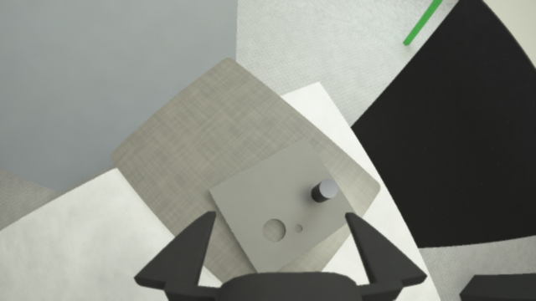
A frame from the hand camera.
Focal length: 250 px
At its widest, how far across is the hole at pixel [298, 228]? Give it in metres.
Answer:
0.011 m
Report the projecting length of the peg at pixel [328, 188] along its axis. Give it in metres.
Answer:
0.037 m
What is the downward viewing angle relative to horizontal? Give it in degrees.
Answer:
69 degrees
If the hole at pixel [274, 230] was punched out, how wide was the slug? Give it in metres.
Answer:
0.030 m
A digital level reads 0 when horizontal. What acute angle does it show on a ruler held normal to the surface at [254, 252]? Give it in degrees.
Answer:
90 degrees
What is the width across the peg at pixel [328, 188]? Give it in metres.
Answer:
0.024 m
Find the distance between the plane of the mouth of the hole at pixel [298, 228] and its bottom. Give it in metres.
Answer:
0.004 m
